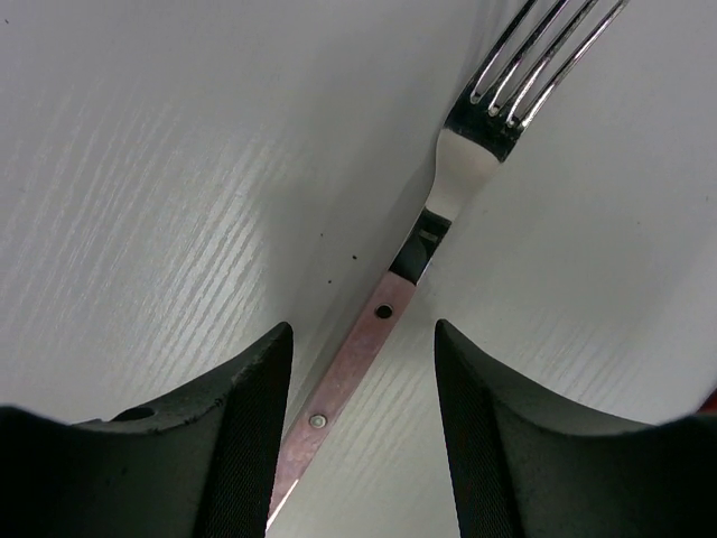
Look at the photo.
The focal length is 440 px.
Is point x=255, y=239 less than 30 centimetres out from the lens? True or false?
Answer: true
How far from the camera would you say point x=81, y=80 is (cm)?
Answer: It's 13 centimetres away.
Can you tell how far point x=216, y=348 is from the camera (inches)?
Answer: I'd estimate 6 inches.
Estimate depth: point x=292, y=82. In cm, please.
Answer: Estimated at 14 centimetres.
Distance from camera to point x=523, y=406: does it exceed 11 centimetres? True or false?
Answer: false
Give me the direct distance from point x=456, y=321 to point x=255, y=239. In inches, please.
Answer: approx 3 inches
